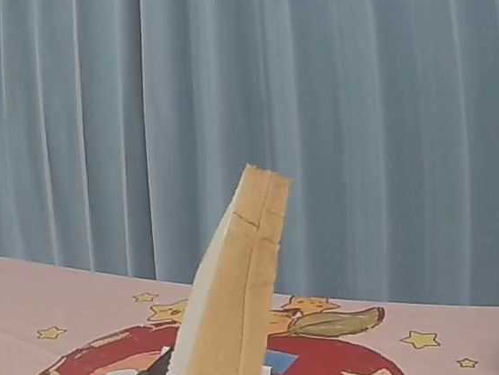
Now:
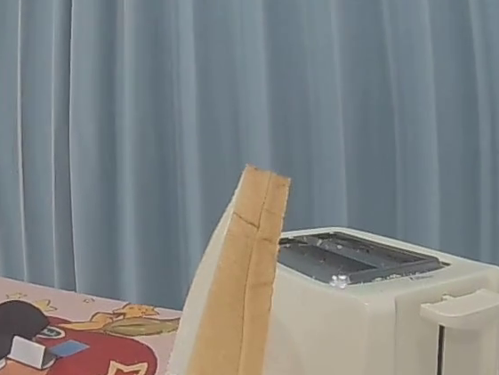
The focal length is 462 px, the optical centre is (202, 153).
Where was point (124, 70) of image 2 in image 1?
[204, 38]
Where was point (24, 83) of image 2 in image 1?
[82, 57]
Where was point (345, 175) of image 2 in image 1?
[464, 143]
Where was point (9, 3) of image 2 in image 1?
out of view
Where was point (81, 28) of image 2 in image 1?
out of view
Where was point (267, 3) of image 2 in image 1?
out of view
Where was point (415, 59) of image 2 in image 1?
out of view
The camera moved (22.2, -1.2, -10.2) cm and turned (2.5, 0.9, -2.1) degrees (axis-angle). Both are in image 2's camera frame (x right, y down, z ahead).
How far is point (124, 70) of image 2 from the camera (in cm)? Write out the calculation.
Match in image 1: (204, 38)
Lens distortion: small
Corrected for the turn = (204, 38) rotated by (-2.5, -0.9, 2.1) degrees = (201, 59)
Shift in x = 201 - 124 = 77 px
Pixels from centre = 201 - 202 = -1 px
Depth = (focal length * move right - pixels from centre * move ahead) / shift = (462 * 22.2 - (-1) * (-10.2)) / 77 = (10256.4 - 10.2) / 77 = 10246.2 / 77 = 133.1 cm
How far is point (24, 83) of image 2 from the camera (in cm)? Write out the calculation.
Match in image 1: (82, 57)
Lens distortion: too large to triangulate
Estimated depth: about 152.5 cm
